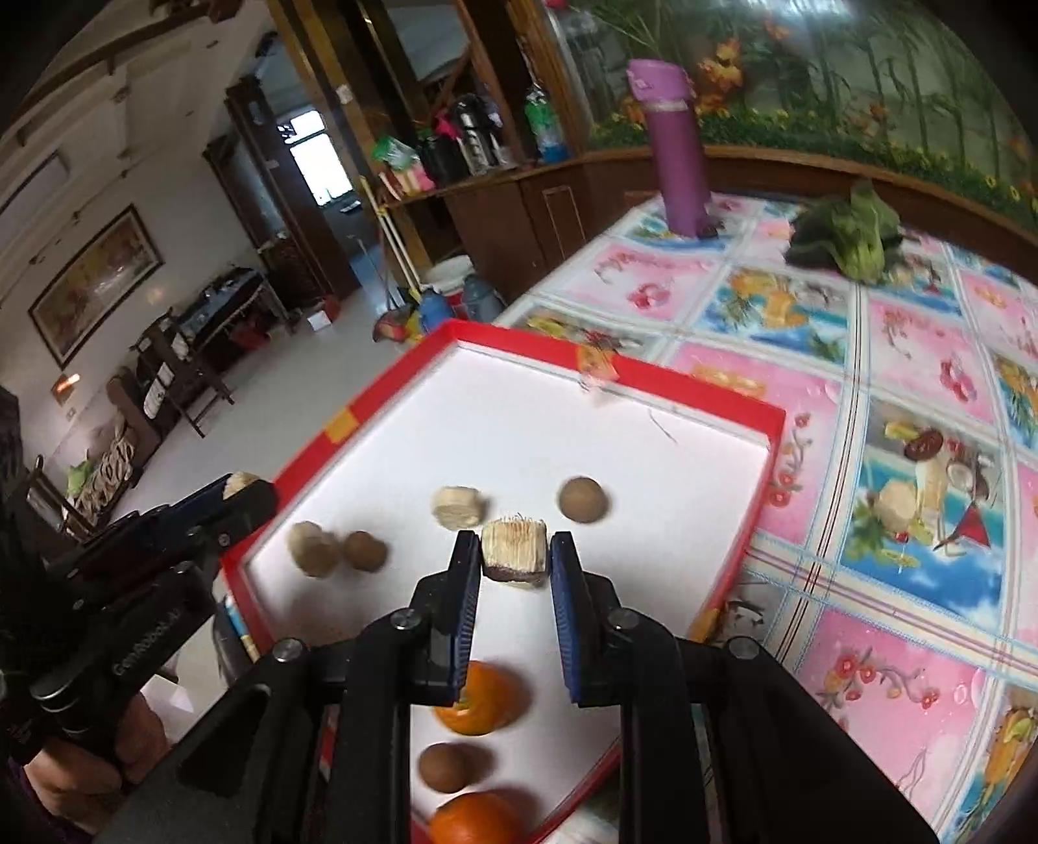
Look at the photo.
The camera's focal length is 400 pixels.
If a grayscale depth render shows close things white and distant things black, which would be whiter, the purple bottle at pixel (679,153) or the brown round fruit at pixel (582,499)?
=> the brown round fruit
If the camera were focused on the brown round fruit at pixel (582,499), would switching to the purple bottle at pixel (679,153) mean focusing farther away?
=> yes
If you scatter-plot the objects' pixel coordinates on matplotlib's default y-up axes without inverting them, which of the purple bottle at pixel (679,153) or the brown round fruit at pixel (582,499) is plotted lower?
=> the purple bottle
